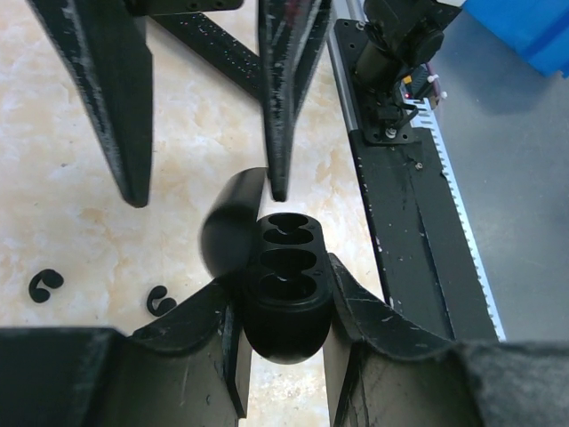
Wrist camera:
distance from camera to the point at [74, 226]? I'd estimate 13 inches.
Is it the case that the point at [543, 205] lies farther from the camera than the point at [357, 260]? yes
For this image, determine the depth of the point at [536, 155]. I'd say 21 inches.
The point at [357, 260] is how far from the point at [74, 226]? My estimate is 11 inches.
